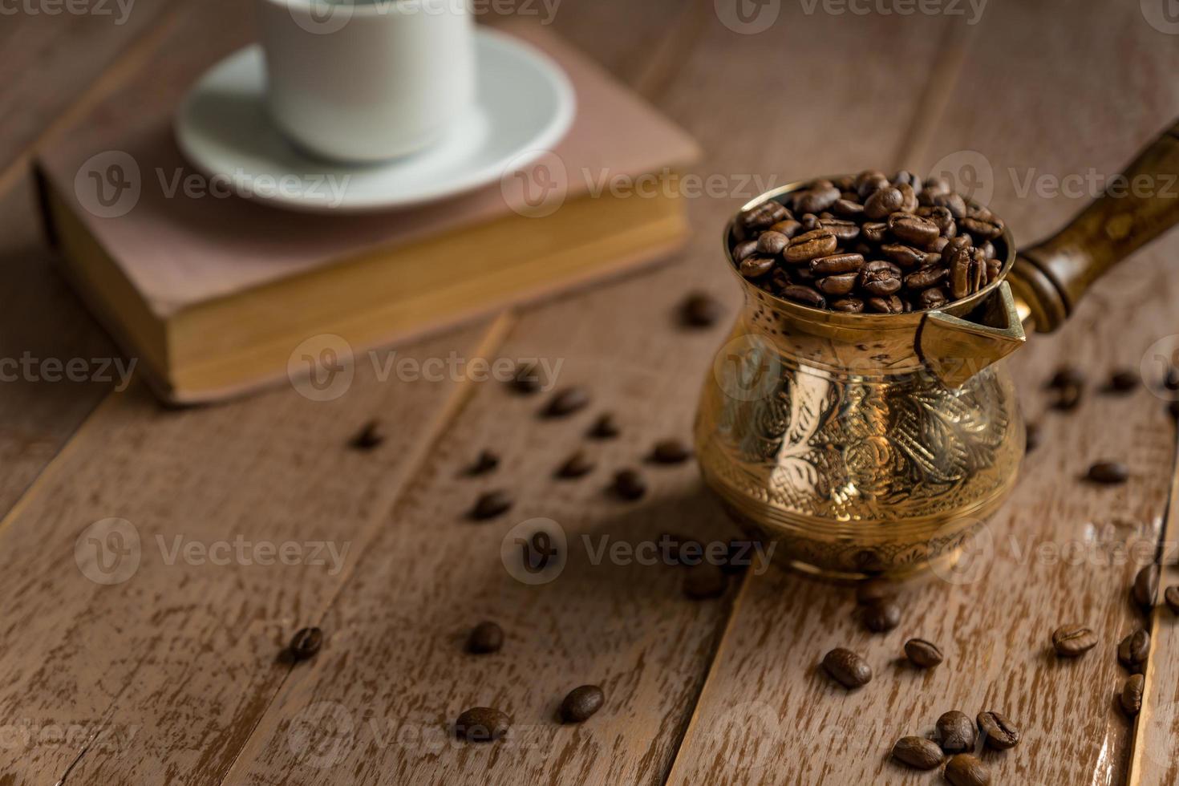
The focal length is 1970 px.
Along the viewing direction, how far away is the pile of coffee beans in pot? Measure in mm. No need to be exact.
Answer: Looks like 470 millimeters.
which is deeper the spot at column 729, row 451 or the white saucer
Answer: The white saucer is further.
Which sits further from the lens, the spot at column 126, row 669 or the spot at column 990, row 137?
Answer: the spot at column 990, row 137
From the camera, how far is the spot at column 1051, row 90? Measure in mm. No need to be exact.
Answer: Around 731 millimeters.
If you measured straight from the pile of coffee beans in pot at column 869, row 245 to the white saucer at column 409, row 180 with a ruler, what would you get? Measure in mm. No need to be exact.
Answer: Close to 178 millimeters.
